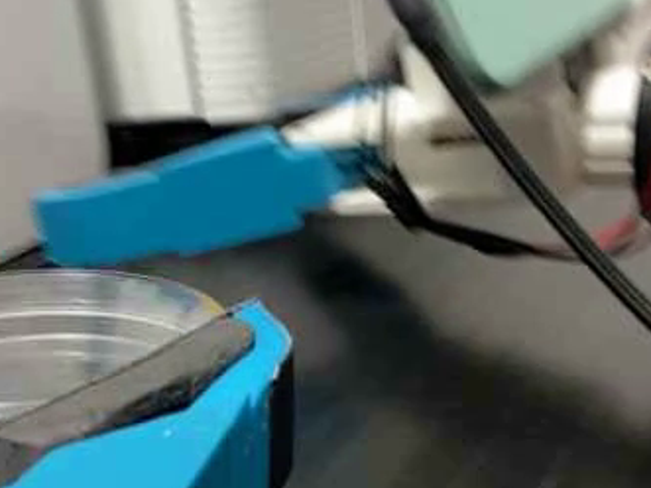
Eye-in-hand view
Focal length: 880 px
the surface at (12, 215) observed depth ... 417 mm
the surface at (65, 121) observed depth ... 445 mm
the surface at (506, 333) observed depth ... 290 mm
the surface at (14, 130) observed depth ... 415 mm
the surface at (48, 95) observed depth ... 433 mm
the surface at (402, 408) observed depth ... 247 mm
